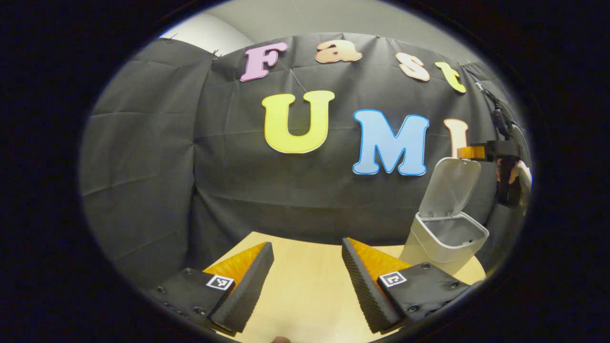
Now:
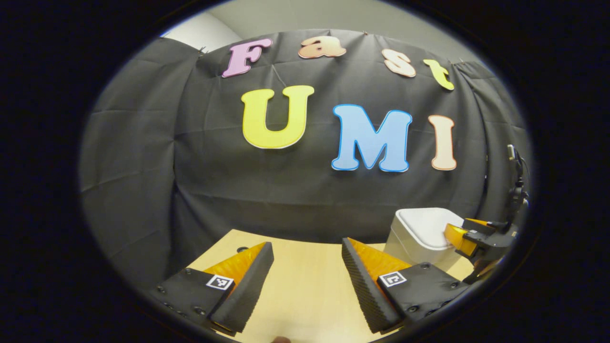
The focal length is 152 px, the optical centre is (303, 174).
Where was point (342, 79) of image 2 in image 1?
[360, 84]
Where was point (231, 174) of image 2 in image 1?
[253, 178]
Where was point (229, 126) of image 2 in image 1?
[251, 130]
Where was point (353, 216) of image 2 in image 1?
[373, 219]
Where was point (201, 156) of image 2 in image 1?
[222, 160]
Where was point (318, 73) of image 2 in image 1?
[337, 78]
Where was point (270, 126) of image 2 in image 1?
[292, 130]
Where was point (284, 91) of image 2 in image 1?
[305, 96]
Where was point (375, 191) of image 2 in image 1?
[395, 194]
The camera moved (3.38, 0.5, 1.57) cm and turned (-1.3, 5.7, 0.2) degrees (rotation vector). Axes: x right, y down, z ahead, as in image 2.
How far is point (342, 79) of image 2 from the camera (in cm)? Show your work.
Match in image 1: (360, 84)
Lens distortion: too large to triangulate
Depth ≈ 63.4 cm
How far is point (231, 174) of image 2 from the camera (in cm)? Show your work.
Match in image 1: (253, 178)
Lens distortion: small
With the camera's turn undone = (253, 178) rotated by (1.3, -5.7, -0.2) degrees = (236, 175)
Shift in x = 236 - 231 = 5 px, too small to triangulate
Depth ≈ 74.6 cm
